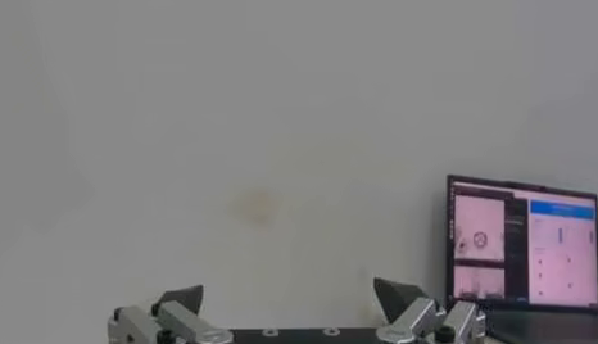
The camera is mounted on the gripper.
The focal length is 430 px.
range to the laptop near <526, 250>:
32.0 inches.
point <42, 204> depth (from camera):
24.6 inches.
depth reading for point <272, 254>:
28.4 inches.
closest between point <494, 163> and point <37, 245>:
Point <37, 245>.
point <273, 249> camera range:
28.4 inches.
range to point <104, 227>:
25.5 inches.
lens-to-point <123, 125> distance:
26.2 inches.
